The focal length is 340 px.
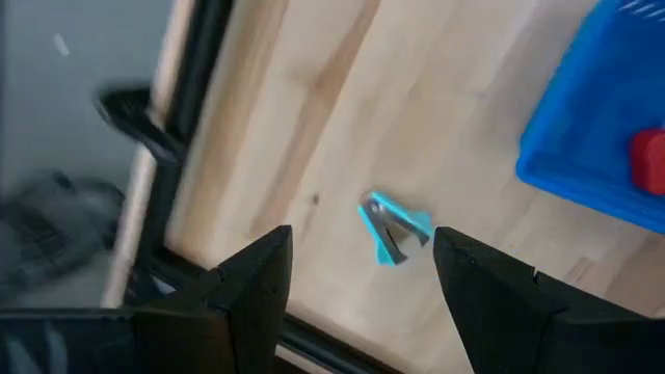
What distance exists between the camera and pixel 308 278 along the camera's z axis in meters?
0.30

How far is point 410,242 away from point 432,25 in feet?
0.51

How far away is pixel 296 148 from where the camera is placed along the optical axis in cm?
26.2

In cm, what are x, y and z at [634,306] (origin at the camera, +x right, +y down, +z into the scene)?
(22.0, 8.6, 24.5)

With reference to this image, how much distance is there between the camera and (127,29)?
1095 mm

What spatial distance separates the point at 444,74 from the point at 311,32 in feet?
0.31

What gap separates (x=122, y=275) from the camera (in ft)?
1.07

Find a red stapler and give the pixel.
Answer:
(649, 160)

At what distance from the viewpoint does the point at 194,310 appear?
0.06 meters

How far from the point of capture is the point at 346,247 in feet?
0.92

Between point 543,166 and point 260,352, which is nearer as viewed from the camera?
point 260,352

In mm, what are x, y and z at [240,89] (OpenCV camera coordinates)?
(-72, -77, 256)

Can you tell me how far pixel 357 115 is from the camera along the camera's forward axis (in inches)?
9.62

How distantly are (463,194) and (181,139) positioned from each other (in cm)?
22.1

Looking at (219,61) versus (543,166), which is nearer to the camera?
(543,166)

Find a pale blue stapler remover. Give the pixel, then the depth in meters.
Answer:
[382,225], 0.264 meters

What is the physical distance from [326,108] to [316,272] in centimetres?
14.0

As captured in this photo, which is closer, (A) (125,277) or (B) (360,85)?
(B) (360,85)

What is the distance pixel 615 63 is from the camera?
201 mm
